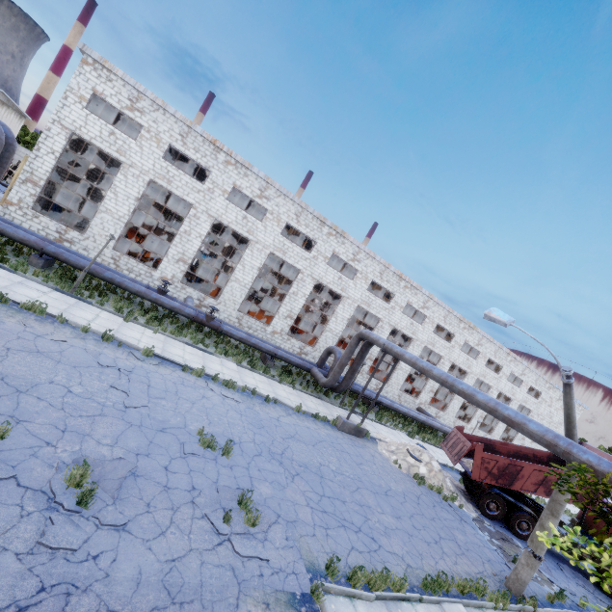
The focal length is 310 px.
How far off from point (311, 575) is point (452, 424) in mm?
32869

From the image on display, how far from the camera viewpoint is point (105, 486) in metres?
6.06

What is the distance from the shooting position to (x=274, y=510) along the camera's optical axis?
7.99 m

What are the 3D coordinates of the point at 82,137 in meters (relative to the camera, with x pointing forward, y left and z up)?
(18.02, 13.06, 9.85)

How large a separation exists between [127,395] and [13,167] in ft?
133

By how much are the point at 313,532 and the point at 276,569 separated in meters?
1.86

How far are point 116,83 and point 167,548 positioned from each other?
23030 mm

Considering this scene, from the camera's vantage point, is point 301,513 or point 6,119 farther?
point 6,119

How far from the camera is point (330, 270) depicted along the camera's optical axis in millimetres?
25242

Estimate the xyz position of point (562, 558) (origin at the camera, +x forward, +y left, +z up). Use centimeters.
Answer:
(1599, -1330, -1310)

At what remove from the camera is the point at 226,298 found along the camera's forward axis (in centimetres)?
2285

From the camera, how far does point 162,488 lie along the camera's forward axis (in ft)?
22.2

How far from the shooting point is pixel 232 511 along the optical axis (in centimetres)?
721

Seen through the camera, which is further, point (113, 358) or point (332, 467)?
point (332, 467)

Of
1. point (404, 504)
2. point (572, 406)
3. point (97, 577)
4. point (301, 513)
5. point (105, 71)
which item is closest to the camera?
point (97, 577)

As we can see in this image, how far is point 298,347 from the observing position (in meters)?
25.8

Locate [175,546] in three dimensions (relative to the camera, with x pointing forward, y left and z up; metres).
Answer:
(5.69, 2.40, -4.46)

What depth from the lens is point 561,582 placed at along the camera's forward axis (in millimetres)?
13173

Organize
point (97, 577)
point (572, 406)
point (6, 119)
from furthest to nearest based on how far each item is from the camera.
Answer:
point (6, 119), point (572, 406), point (97, 577)

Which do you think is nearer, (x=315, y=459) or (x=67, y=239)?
(x=315, y=459)

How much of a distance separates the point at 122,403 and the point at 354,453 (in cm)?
1020

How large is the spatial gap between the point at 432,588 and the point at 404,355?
8.59 m

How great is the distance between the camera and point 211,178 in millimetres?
20804
